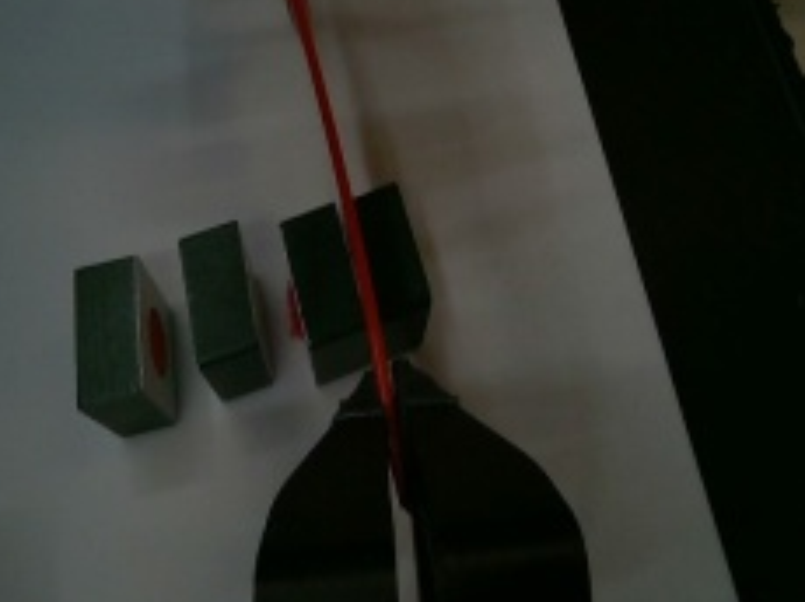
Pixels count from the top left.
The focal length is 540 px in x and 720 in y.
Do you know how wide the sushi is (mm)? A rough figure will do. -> Somewhere near 22 mm.
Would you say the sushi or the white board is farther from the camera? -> The white board is further away.
